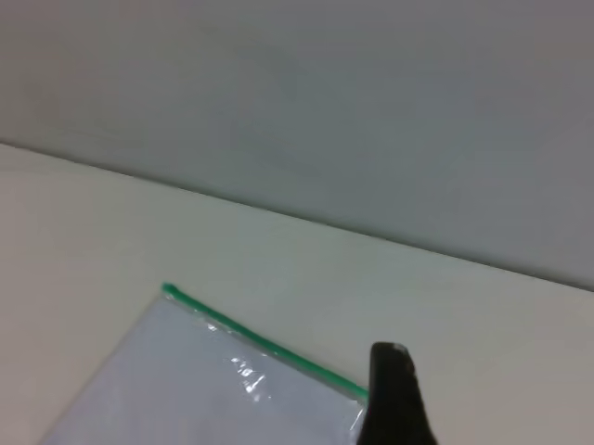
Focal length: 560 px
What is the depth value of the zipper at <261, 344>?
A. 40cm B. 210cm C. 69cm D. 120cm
C
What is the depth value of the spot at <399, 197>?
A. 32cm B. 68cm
B
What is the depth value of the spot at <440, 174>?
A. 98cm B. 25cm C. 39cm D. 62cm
D
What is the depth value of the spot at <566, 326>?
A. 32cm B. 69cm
B
